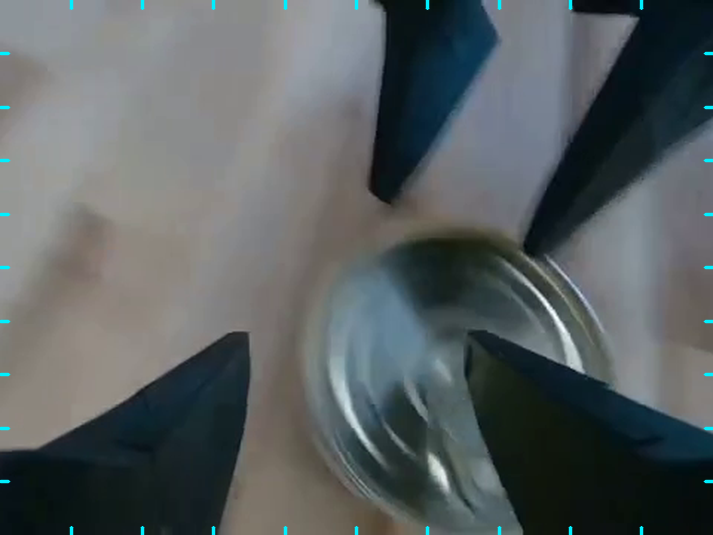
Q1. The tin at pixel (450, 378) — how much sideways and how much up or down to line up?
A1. 1.2 in to the right; 1.1 in down

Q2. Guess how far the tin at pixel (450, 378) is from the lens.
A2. roughly 5.8 in

